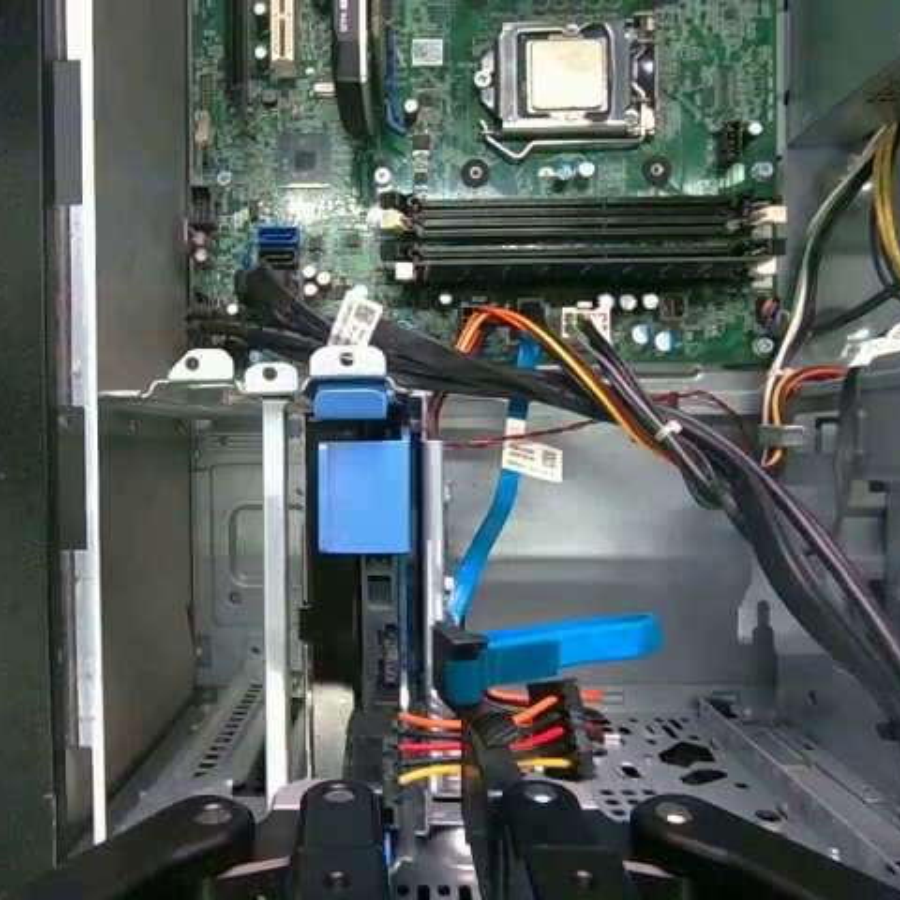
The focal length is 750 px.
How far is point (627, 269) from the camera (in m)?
0.29
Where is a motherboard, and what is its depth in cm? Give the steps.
Location: (563, 160)
Opposite edges: (192, 182), (777, 182)
Span in pixels = 777 - 192 = 585 px
Real span ≈ 24.5 cm
Distance from the camera = focal length * real span / span in pixels = 750 * 24.5 / 585 = 31.4 cm
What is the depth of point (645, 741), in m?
0.29
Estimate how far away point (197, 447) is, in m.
0.33
